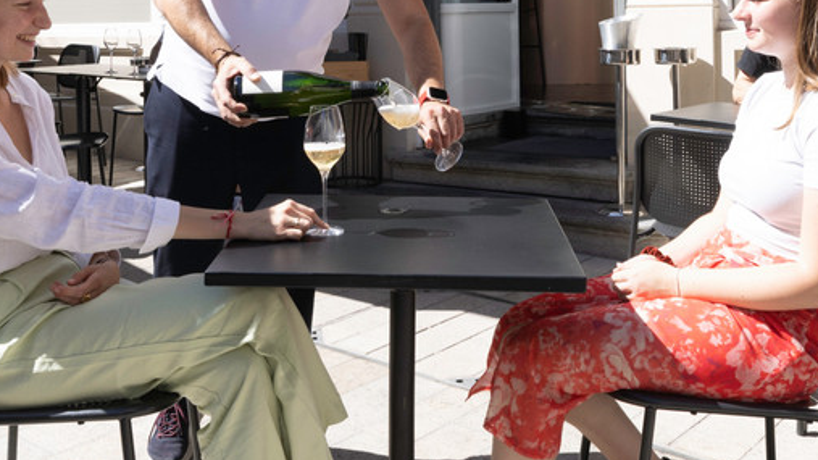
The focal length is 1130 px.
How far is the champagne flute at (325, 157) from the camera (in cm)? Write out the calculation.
Opposite edges: (328, 105), (328, 227)
True span ≈ 22.3 cm
Apparent span = 227 − 105 = 122 px
Depth = focal length × true span / apparent span = 1130 × 22.3 / 122 = 206.5 cm
